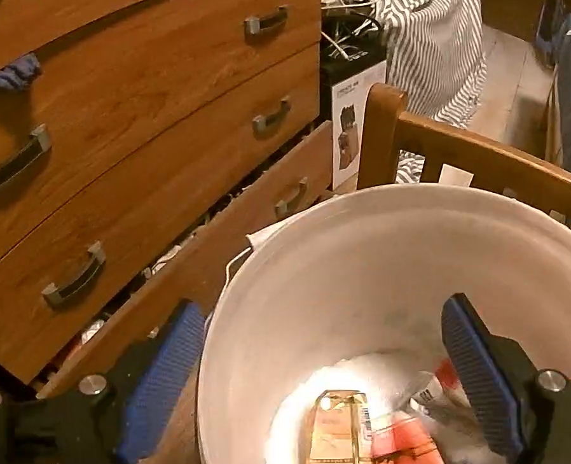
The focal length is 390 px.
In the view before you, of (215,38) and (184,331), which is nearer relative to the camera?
(184,331)

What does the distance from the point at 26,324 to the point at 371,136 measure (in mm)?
468

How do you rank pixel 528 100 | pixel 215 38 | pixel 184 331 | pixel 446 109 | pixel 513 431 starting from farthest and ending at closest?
pixel 528 100 > pixel 446 109 > pixel 215 38 > pixel 184 331 > pixel 513 431

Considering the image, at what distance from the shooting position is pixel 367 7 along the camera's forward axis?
82.5 cm

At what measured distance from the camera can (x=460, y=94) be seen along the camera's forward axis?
1.234m

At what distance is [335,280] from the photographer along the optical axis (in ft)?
0.859

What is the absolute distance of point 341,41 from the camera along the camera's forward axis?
0.849 m

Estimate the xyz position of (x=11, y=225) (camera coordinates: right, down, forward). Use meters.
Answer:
(-0.306, -0.002, 0.354)

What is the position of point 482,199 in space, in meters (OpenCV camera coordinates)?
(0.125, -0.020, 0.226)

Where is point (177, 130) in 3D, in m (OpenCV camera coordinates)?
(-0.154, -0.140, 0.522)

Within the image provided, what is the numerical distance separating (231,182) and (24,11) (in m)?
0.462

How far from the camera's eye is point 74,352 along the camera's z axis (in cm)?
50.2

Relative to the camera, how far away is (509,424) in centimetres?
6.3

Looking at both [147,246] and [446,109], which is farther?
[446,109]

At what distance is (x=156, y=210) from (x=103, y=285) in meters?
0.136

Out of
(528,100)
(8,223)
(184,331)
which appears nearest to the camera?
(184,331)

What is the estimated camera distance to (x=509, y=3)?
1.781 m

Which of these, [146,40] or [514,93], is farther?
[514,93]

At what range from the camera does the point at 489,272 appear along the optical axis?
9.50 inches

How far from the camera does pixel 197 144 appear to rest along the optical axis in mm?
567

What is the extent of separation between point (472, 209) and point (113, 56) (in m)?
0.396

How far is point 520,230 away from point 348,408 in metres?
0.190

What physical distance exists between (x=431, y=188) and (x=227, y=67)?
1.382ft
